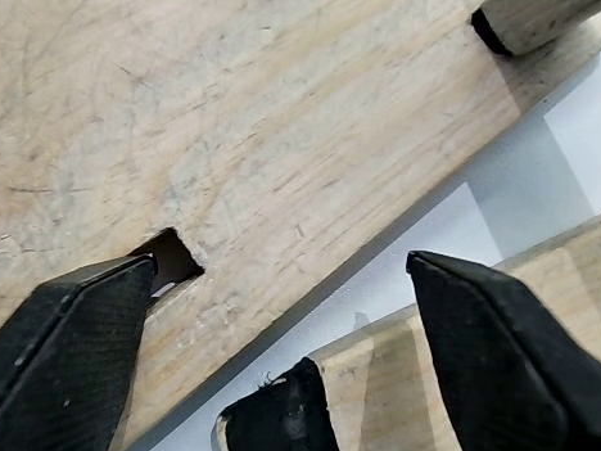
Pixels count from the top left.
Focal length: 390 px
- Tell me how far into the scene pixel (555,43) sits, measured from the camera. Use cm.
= 12.9
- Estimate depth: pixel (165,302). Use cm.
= 9.5
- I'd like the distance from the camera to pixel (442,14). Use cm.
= 12.2
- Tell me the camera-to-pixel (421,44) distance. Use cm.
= 11.9
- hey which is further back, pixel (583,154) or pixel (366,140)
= pixel (583,154)
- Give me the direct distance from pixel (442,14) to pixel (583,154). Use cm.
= 7.4
